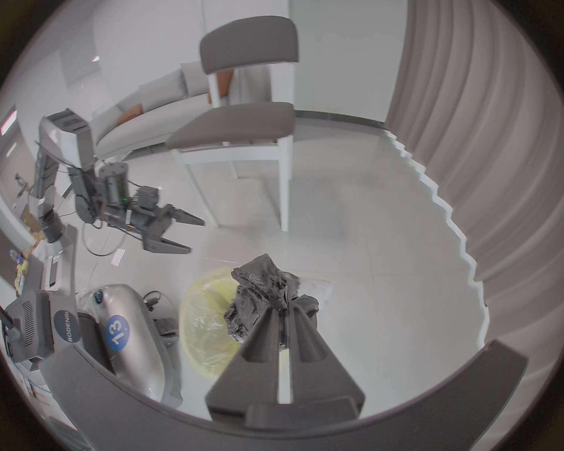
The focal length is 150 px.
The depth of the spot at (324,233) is 665 mm.
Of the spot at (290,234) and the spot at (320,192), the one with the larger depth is the spot at (320,192).
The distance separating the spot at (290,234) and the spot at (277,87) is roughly 1015 mm.
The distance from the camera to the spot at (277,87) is 825 mm.
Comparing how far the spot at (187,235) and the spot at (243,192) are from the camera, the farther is the spot at (243,192).
